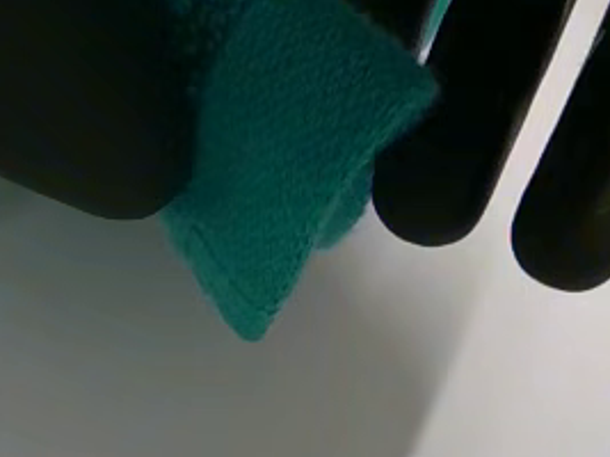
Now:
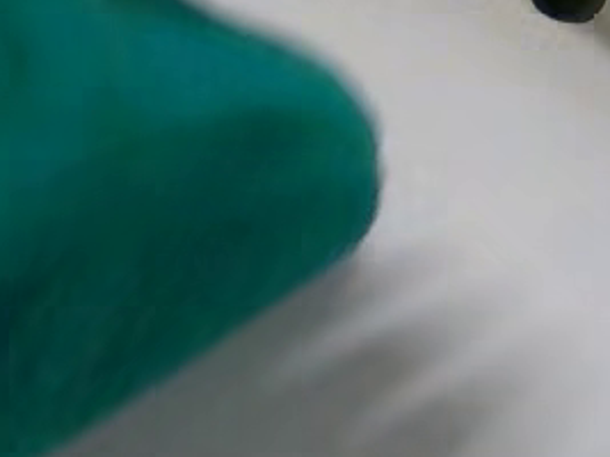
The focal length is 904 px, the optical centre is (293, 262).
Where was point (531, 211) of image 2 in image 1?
out of view
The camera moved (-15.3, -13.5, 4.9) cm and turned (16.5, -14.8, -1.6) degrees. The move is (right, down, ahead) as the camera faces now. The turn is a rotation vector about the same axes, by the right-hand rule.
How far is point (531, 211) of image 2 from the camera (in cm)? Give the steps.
Same point in image 1: out of view, so can't triangulate
Depth by eye ≈ 38.5 cm
